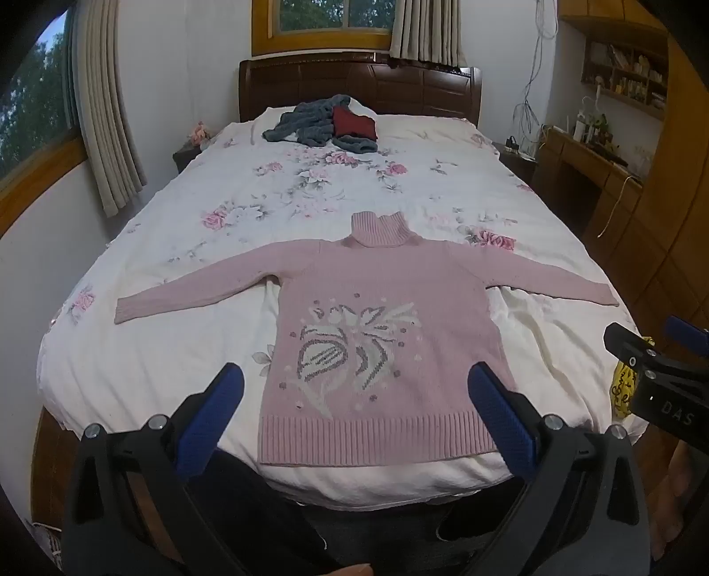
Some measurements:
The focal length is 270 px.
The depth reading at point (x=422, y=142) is 1.30 m.
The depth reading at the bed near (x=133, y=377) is 0.36 m.
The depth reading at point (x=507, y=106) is 1.59 m.
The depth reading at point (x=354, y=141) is 1.18 m.
